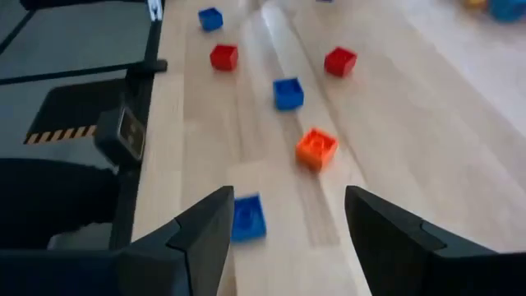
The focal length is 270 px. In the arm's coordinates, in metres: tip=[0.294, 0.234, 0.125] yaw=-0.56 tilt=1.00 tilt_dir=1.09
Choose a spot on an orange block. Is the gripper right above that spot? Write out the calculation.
Orange block: at (316, 148)
Where the gripper would land: (298, 270)
Error right in the image ≈ 0.028 m
Error up in the image ≈ 0.110 m
Image right, in the arm's axes = (cos(yaw), sin(yaw)) = (cos(-0.56), sin(-0.56)) = (0.847, -0.531)
Image up, in the arm's axes = (-sin(yaw), cos(yaw)) = (0.531, 0.847)
Move = error right × image right + error up × image up = 0.028 × (0.847, -0.531) + 0.110 × (0.531, 0.847) = (0.082, 0.078) m
New position = tip + move = (0.294, 0.234) + (0.082, 0.078) = (0.376, 0.312) m
Length of the move = √(0.082² + 0.078²) = 0.113 m
Lined up (within 0.02 m)? 0.113 ≥ 0.02, so no
